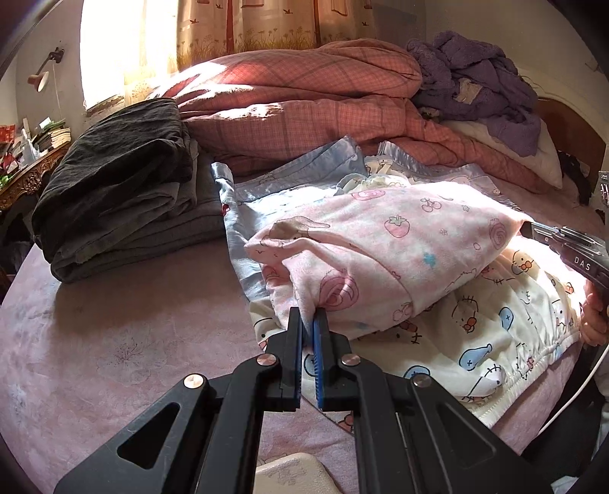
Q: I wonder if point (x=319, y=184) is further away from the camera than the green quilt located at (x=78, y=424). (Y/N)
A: Not visible.
Q: Find the distance between the quilt located at (x=304, y=102) and point (x=383, y=245).
A: 36.5 centimeters.
Q: Report the depth value at point (x=363, y=92).
A: 42.6 centimeters.
Q: The folded clothes located at (x=121, y=189) are how far from the camera?
A: 18.4 centimeters.
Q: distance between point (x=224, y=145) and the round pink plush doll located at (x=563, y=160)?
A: Round pink plush doll not found.
Q: In terms of distance to the camera, which is greater: the bed sheet located at (x=113, y=342) or point (x=479, y=399)?
A: The bed sheet located at (x=113, y=342).
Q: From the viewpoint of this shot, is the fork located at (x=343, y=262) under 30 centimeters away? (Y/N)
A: Not found.
